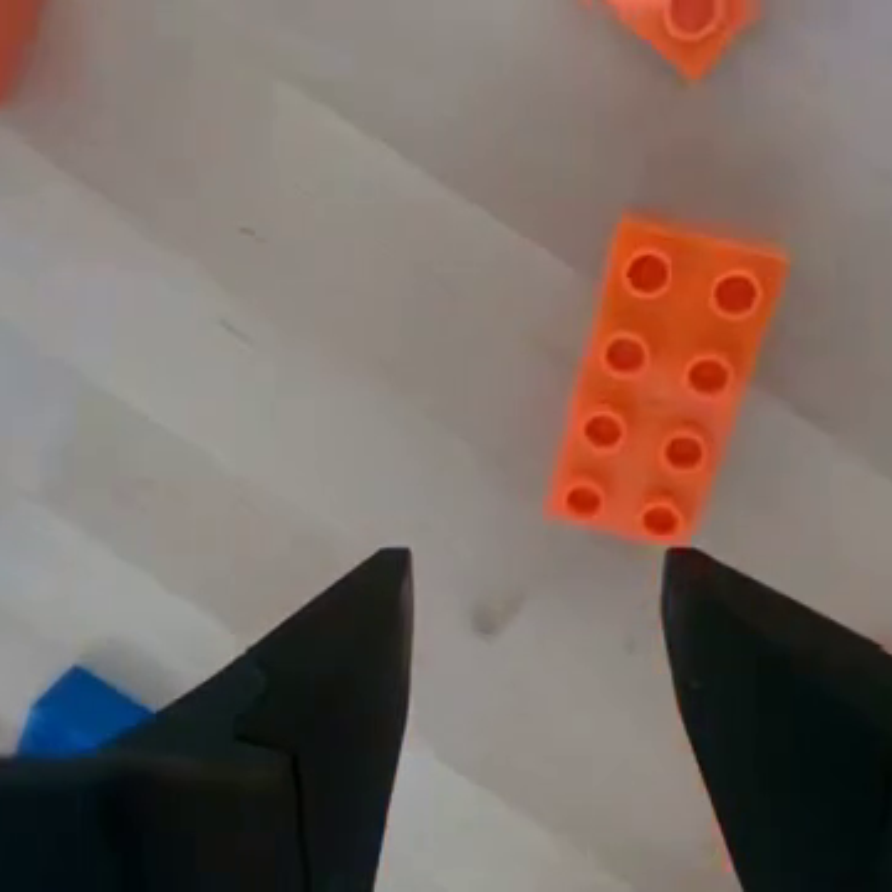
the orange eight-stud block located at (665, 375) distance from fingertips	2.5 in
